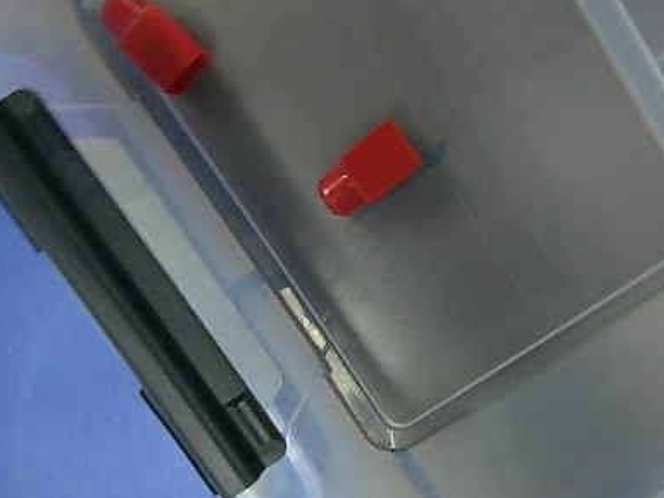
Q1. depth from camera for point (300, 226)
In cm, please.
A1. 47.7 cm

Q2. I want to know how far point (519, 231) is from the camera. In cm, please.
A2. 47.0 cm

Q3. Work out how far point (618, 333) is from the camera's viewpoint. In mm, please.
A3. 473 mm

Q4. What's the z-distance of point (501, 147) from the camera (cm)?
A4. 46.5 cm

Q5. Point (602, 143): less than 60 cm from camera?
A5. yes

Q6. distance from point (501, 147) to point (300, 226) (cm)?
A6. 12.7 cm

